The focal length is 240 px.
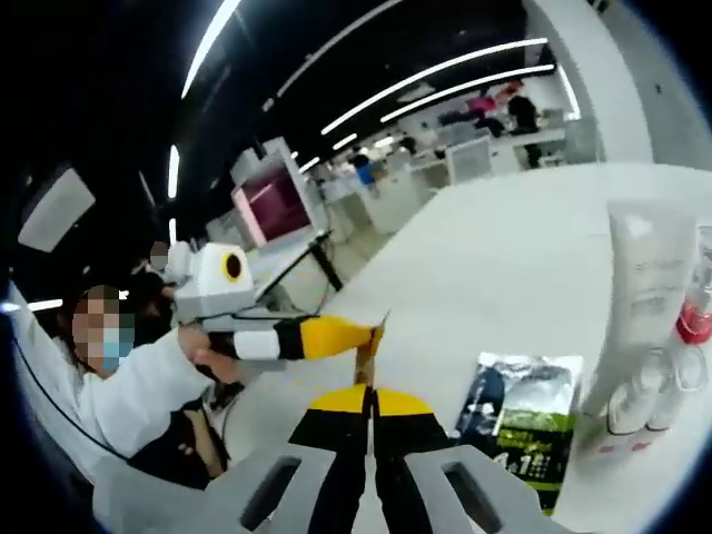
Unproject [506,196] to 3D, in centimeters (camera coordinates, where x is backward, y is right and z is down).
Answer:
(-59.5, 40.8, -24.4)

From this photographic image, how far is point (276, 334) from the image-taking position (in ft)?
0.485

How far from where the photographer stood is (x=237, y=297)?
18.7 cm

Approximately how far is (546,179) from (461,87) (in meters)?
3.412

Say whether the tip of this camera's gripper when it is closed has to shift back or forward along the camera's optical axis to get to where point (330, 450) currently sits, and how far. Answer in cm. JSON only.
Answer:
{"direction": "back", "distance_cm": 7.2}

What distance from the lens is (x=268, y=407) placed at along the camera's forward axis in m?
0.306

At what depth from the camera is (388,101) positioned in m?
3.132

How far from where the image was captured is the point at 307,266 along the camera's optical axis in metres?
1.844

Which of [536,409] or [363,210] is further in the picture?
[363,210]

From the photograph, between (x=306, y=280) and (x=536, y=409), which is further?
(x=306, y=280)

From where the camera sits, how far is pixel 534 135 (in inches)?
66.90

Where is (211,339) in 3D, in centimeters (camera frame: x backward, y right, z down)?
(-15.2, -12.6, 4.9)

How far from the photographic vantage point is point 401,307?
0.389 metres

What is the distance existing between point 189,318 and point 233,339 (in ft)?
0.193

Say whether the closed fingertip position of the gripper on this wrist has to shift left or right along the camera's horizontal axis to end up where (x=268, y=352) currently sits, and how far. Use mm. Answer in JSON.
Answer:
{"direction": "left", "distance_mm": 81}

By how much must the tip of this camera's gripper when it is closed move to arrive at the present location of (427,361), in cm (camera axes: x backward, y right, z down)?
(-14.1, 5.8, 4.6)

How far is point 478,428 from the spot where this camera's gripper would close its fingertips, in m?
0.123

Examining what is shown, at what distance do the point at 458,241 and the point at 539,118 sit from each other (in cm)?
358.4

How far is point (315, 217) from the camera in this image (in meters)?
0.543

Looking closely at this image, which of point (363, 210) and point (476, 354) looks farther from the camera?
point (363, 210)

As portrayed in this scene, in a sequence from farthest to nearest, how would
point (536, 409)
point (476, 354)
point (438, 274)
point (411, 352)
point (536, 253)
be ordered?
1. point (438, 274)
2. point (536, 253)
3. point (411, 352)
4. point (476, 354)
5. point (536, 409)

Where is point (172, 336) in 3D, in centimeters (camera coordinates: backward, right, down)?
(-15.9, -18.6, 5.6)

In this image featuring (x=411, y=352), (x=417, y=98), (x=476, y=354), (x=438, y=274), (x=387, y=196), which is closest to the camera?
(x=476, y=354)

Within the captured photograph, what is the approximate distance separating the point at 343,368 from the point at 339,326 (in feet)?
0.645

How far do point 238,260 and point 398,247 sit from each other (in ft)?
1.557

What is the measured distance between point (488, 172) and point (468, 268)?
1.623 metres

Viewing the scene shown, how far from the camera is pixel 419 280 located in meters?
0.433
